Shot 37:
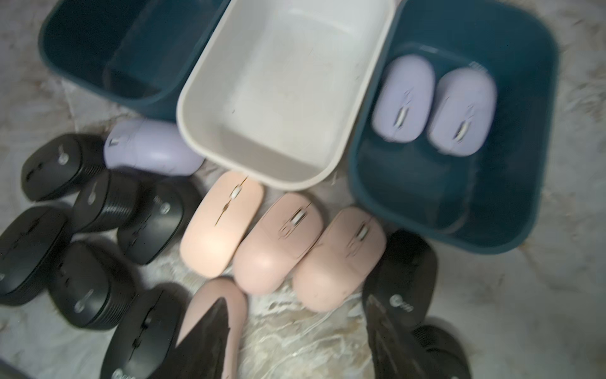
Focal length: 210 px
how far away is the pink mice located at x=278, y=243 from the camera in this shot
Looks like 206 millimeters.
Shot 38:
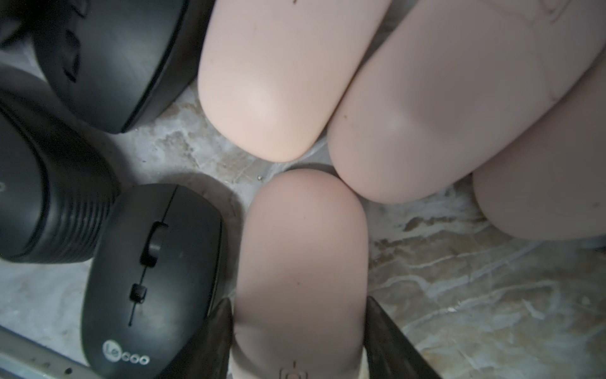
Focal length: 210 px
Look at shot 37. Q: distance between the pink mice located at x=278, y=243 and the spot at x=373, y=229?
Straight line: 98 millimeters.
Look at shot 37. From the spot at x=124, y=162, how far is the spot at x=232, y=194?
About 122 millimeters.
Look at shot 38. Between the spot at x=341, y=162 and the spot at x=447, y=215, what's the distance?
Best guess: 61 millimeters.
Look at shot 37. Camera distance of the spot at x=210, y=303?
Roughly 204 millimeters from the viewpoint.
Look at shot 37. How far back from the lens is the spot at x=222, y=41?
220 millimeters, roughly.
